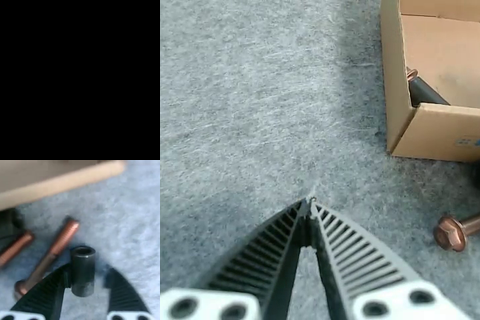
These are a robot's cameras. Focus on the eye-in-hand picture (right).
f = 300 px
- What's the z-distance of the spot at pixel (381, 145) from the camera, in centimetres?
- 20.4 cm
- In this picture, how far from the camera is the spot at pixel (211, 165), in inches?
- 7.6 in
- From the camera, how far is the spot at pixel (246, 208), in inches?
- 7.1 in
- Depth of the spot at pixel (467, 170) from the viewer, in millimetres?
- 199 mm
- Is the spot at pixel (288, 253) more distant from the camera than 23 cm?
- No
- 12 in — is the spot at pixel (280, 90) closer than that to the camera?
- Yes
